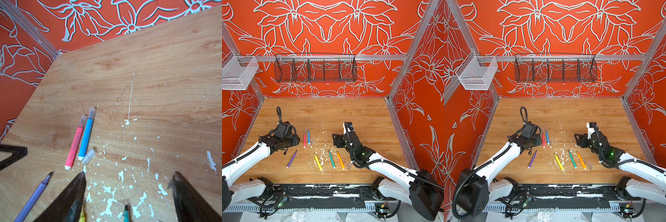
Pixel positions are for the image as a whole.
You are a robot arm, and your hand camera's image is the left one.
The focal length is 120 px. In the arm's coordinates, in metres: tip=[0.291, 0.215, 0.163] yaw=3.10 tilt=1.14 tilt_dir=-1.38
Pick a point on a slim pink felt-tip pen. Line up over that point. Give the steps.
Slim pink felt-tip pen: at (76, 142)
Where the gripper would land: (167, 190)
Gap right in the image ≈ -0.213 m
Gap up in the image ≈ 0.106 m
Image right, in the arm's axes = (cos(yaw), sin(yaw)) = (cos(3.10), sin(3.10)) = (-0.999, 0.042)
Image up, in the arm's axes = (-sin(yaw), cos(yaw)) = (-0.042, -0.999)
Move = gap right × image right + gap up × image up = -0.213 × (-0.999, 0.042) + 0.106 × (-0.042, -0.999) = (0.208, -0.115) m
Goal = tip + move = (0.291, 0.215) + (0.208, -0.115) = (0.499, 0.100) m
Length of the move = √(0.208² + (-0.115)²) = 0.238 m
Lined up already (within 0.02 m)? 0.238 ≥ 0.02, so no
